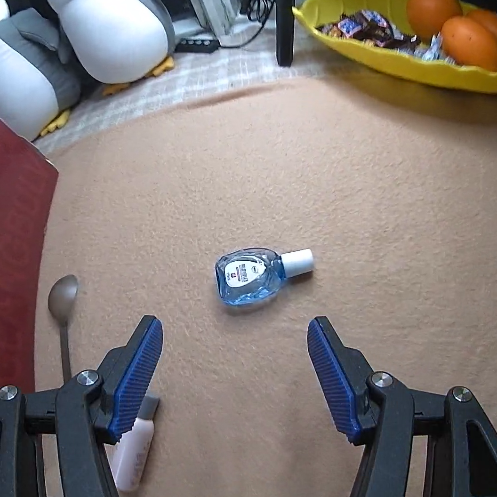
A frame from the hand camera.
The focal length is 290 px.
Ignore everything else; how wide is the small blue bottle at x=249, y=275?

1 inch, roughly.

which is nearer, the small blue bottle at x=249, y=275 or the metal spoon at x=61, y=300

The small blue bottle is closer.

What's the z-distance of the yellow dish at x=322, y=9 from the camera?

The depth is 9 inches.

